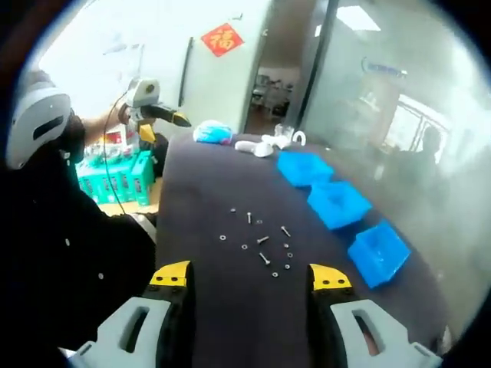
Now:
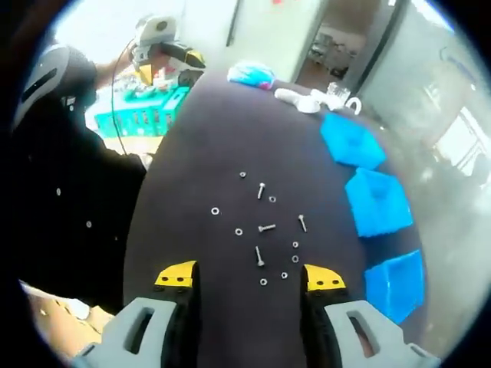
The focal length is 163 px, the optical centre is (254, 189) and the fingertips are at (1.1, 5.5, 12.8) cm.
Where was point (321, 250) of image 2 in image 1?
[306, 245]
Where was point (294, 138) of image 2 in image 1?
[260, 177]
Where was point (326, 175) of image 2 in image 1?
[291, 198]
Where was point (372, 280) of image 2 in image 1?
[356, 255]
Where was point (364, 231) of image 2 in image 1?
[334, 225]
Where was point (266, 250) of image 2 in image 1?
[267, 253]
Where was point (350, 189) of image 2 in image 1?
[312, 202]
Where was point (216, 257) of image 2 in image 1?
[233, 267]
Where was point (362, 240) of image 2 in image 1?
[334, 231]
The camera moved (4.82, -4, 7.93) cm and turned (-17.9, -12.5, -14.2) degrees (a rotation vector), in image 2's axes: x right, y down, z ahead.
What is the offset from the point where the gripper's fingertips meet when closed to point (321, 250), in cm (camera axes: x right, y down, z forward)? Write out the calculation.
Same point in image 1: (306, 245)
Lens distortion: noticeable, but triangulation still works here
Without the rotation = (306, 245) rotated by (17.9, 12.5, 14.2) degrees = (333, 210)
Parallax in y = 210 − 250 = -40 px
Pixels from centre = 210 − 189 = 21 px
Depth = (focal length × move down − pixels from centre × move ahead) / parallax = (163 × (-4) − 21 × 7.93) / (-40) = (-652 − 166.53) / (-40) = -818.53 / (-40) = 20.5 cm
Right of the camera ≈ 9.6 cm
Down from the camera ≈ 8.6 cm
From the fingertips = (right, down, depth) − fingertips = (9.6, 8.6, 20.5) − (1.1, 5.5, 12.8) = (8.5, 3.1, 7.7) cm
Between the fingers? no
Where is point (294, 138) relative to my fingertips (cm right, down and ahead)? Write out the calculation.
Same point in image 1: (260, 177)
Lens distortion: too large to triangulate
Depth ≈ 32.7 cm
Right of the camera ≈ 8.7 cm
Down from the camera ≈ -10.9 cm
From the fingertips = (right, down, depth) − fingertips = (8.7, -10.9, 32.7) − (1.1, 5.5, 12.8) = (7.6, -16.4, 19.9) cm
Between the fingers? no
